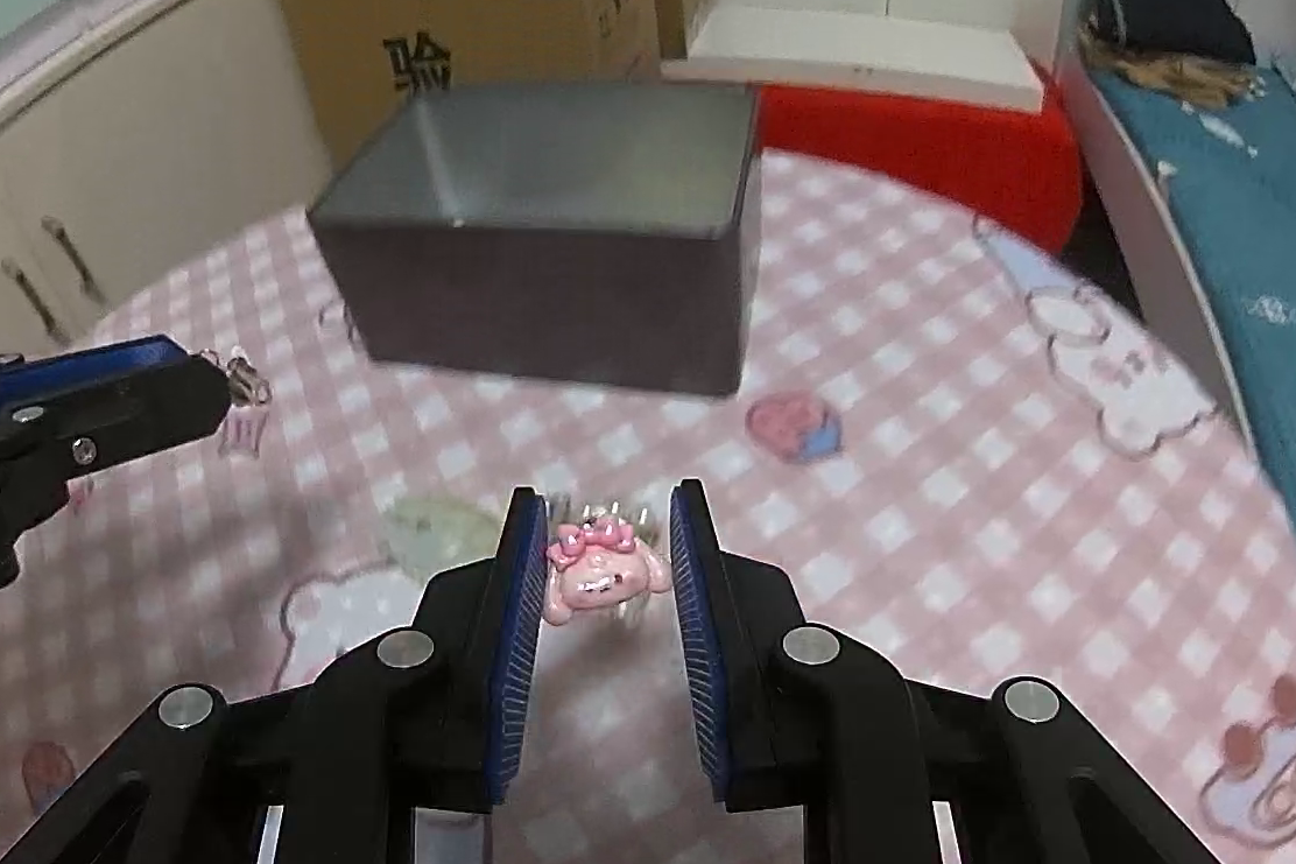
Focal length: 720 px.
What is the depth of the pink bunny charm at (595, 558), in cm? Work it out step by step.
Real size ≈ 1.5 cm
Edges: (585, 524), (610, 608)
Apparent size = sqrt((610 - 585)^2 + (608 - 524)^2) = 88 px
Depth = focal length * real size / apparent size = 720 * 1.5 / 88 = 12.3 cm
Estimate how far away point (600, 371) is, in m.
0.243
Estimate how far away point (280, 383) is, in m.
0.273
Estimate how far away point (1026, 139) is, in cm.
105.8
